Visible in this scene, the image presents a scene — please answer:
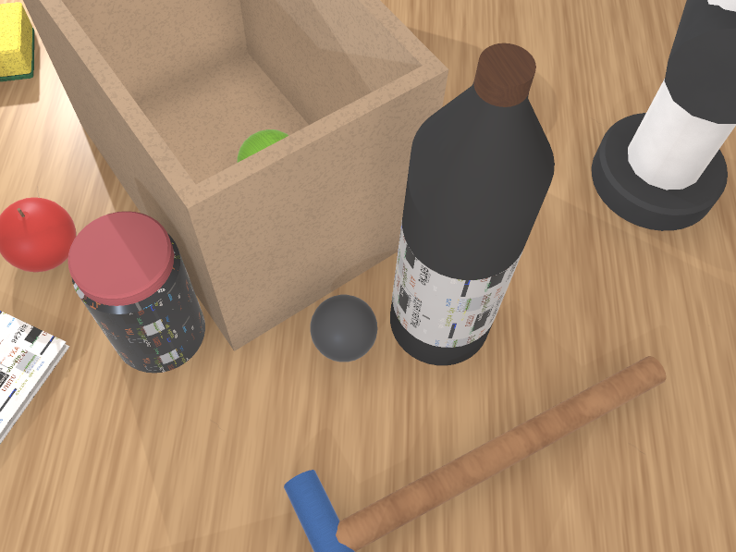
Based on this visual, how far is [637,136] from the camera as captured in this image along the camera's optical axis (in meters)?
0.691

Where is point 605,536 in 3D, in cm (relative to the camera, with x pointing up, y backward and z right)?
(-20.1, -58.0, 18.3)

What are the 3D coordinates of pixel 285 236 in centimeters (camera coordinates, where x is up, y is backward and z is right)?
(2.9, -54.8, -6.0)

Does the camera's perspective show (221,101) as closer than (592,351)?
No

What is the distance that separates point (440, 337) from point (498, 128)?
22.4cm

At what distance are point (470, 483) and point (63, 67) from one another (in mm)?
471

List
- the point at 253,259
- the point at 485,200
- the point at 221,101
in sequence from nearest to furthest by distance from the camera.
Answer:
the point at 485,200
the point at 253,259
the point at 221,101

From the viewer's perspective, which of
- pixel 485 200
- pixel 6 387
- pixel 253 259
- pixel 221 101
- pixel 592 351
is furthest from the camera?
pixel 221 101

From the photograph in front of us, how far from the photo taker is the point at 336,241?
1.982 ft

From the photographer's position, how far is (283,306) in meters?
0.636

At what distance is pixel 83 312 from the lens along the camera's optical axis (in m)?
0.657

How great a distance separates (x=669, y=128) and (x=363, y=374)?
333 mm

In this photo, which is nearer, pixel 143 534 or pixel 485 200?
pixel 485 200

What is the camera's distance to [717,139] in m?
0.633

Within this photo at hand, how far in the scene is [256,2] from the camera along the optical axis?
708 millimetres

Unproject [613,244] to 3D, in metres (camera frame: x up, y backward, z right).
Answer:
(0.029, -0.707, 0.230)

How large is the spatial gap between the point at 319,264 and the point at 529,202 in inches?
8.82

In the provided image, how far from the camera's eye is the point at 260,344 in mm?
648

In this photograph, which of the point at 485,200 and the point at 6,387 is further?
the point at 6,387

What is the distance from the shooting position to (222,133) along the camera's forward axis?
75.2cm

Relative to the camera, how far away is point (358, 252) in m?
0.646

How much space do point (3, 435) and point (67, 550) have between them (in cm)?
11.0

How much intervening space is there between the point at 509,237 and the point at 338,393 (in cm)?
23.3
